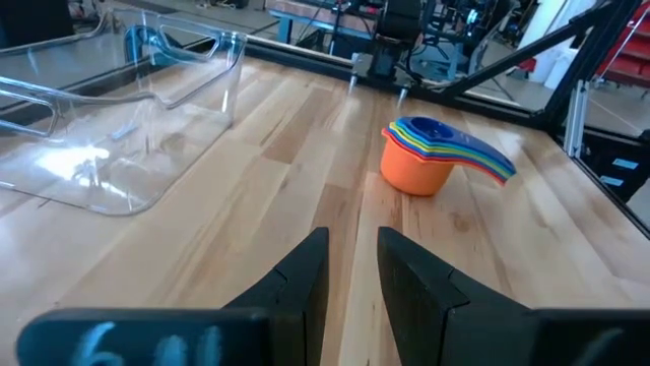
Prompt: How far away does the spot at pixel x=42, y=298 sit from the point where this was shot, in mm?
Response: 204 mm

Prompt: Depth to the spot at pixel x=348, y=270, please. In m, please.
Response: 0.272 m

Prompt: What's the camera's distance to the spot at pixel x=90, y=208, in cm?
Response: 27.1 cm

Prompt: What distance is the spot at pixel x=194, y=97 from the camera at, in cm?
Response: 30.7 cm

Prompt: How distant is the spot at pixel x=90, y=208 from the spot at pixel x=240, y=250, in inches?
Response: 5.1 in

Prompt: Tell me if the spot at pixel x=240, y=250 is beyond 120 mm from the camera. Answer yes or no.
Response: Yes

